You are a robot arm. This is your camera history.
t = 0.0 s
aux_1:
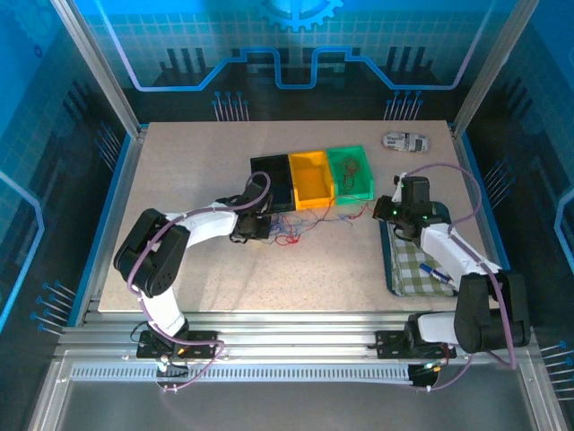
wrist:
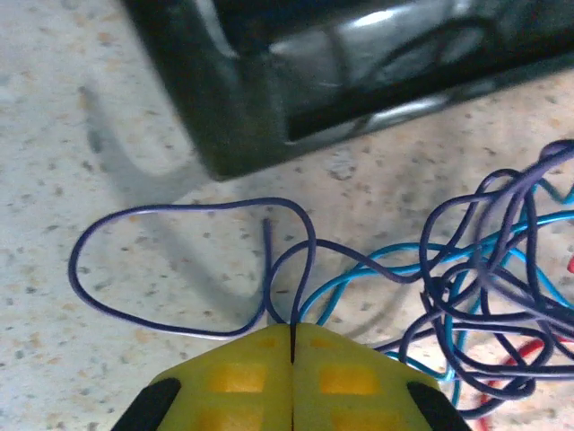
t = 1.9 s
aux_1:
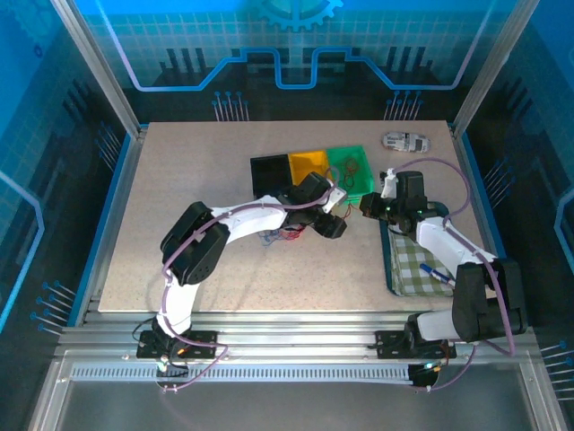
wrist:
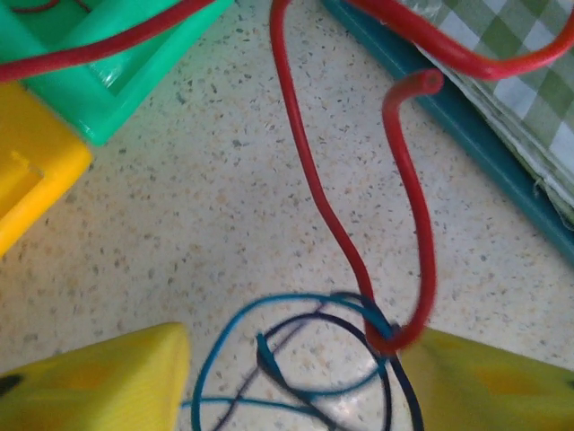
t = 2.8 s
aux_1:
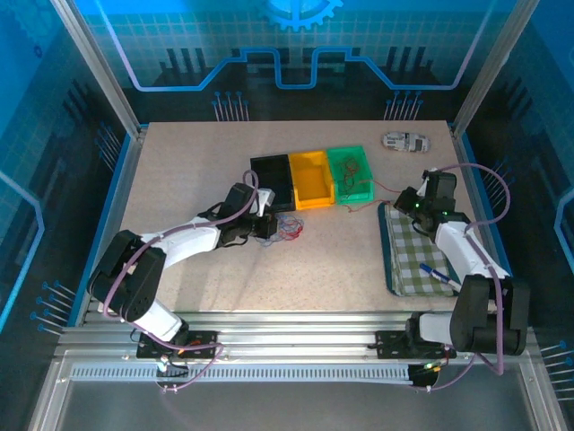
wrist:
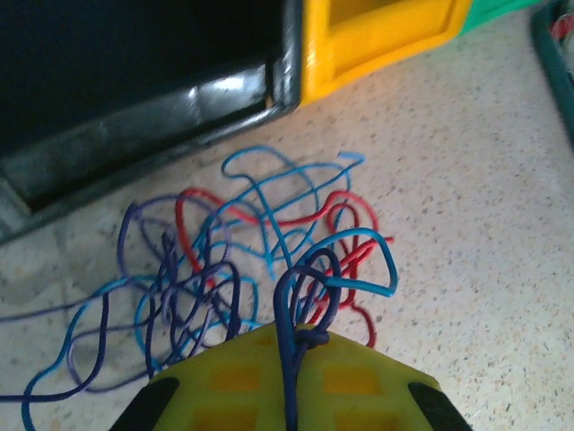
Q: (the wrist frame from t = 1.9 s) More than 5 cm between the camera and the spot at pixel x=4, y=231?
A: yep
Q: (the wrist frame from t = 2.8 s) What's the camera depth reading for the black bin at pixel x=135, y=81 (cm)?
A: 14.8 cm
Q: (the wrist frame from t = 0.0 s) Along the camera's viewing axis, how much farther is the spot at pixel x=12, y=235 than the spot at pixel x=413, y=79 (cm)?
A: 2.8 cm
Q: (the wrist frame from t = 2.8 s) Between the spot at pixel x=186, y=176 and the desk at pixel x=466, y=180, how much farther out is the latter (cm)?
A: 7.5 cm
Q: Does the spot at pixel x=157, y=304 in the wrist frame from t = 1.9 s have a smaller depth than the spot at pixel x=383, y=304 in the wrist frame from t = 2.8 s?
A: yep
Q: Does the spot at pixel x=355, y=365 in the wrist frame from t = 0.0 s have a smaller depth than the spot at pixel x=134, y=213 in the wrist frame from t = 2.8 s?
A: yep
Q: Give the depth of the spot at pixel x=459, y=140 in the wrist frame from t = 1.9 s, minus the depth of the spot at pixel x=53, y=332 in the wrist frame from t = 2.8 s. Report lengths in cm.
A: 6.6 cm
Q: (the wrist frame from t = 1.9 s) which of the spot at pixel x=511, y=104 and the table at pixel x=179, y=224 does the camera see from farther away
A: the spot at pixel x=511, y=104
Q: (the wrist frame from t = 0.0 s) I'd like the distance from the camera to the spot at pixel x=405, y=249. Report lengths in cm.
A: 9.8 cm
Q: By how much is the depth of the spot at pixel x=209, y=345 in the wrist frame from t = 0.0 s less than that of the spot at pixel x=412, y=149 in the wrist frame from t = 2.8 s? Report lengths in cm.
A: 11.6 cm
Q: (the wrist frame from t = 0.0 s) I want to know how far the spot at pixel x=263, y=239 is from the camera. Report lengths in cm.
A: 9.5 cm
